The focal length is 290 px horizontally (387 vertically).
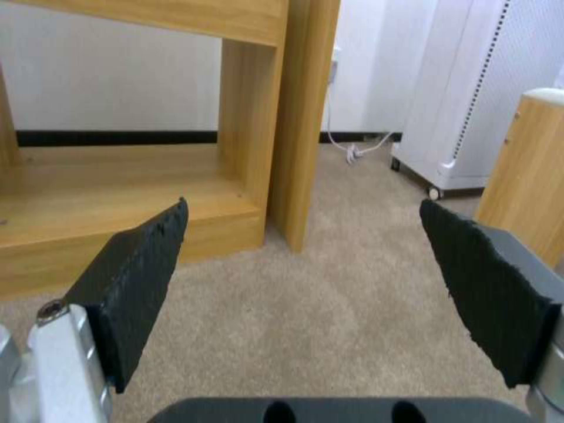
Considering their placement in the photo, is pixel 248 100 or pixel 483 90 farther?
pixel 483 90

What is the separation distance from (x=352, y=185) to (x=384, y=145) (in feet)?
2.18

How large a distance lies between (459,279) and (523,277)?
0.079 ft

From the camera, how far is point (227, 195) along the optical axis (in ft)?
2.44

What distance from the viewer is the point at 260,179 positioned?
69.7 centimetres

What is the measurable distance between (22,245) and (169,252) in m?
0.58

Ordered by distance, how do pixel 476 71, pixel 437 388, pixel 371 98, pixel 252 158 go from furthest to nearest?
pixel 371 98
pixel 476 71
pixel 252 158
pixel 437 388

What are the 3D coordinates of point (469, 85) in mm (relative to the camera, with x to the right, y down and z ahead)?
(678, -344, 1038)

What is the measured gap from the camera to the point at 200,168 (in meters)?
0.83

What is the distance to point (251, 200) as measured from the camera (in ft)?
2.45

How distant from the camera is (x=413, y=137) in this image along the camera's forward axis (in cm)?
126.8

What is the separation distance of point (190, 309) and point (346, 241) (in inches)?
18.81

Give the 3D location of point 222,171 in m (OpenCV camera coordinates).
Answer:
(-0.181, -0.088, 0.846)

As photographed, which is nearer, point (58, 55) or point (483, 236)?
point (483, 236)

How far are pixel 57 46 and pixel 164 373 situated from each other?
877mm

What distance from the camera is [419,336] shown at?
2.051ft

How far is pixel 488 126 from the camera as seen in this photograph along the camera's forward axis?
3.708 feet

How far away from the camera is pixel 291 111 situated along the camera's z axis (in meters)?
0.71

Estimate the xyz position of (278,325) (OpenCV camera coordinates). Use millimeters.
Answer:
(-11, 177, 586)

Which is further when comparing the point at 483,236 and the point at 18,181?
the point at 18,181

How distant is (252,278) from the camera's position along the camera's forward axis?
0.68 m

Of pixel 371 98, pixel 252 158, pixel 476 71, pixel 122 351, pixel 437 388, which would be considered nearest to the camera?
pixel 122 351

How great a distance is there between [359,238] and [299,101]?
1.267 ft
